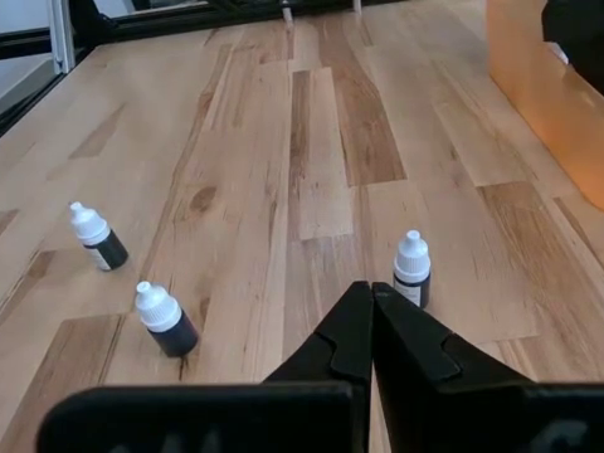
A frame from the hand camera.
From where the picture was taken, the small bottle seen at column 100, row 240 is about 25.1 centimeters away.
